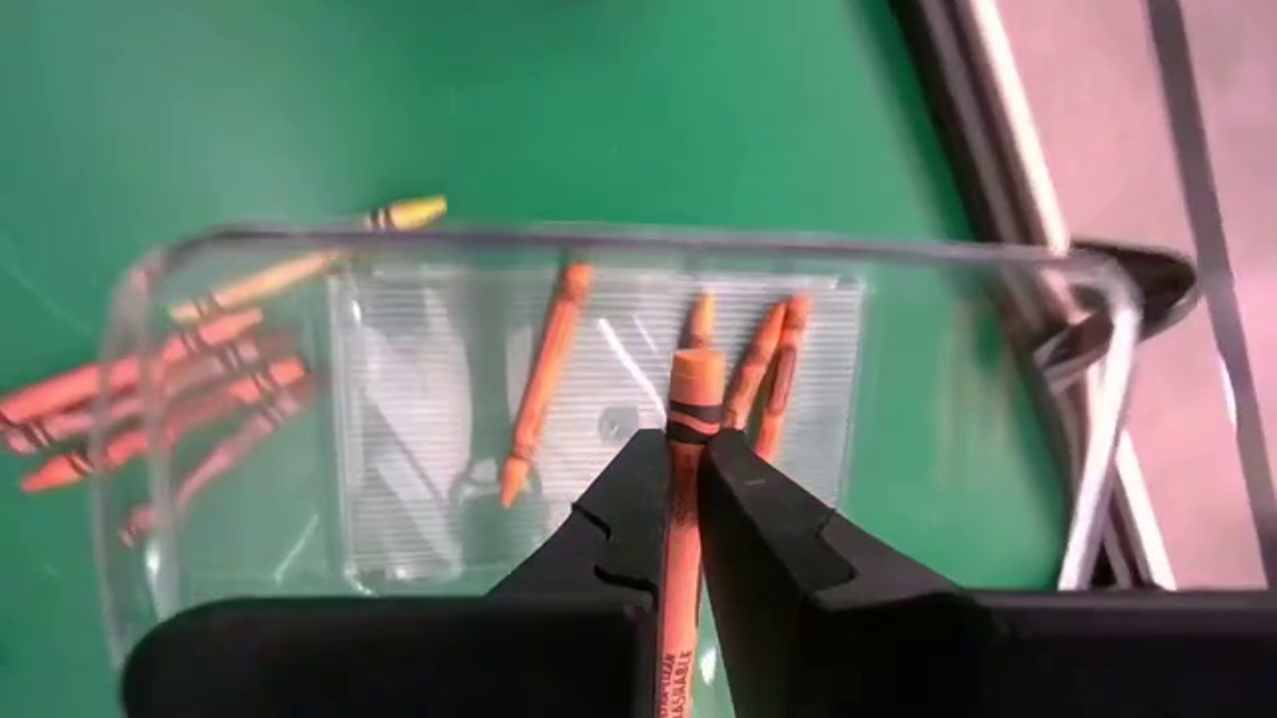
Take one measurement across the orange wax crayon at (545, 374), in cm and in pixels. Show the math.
True size ≈ 9.5 cm
Edges: (504, 505), (581, 264)
Size in the image = √((581 − 504)² + (505 − 264)²) = 253 px
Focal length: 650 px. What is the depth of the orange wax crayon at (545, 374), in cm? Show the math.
Depth = focal length × true size ÷ size in the image = 650 × 9.5 ÷ 253 = 24.4 cm
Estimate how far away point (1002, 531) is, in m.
0.31
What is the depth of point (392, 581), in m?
0.25
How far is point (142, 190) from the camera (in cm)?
20.2
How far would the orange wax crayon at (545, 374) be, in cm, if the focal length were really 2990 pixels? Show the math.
Depth = focal length × true size ÷ size in the image = 2990 × 9.5 ÷ 253 = 112.3 cm
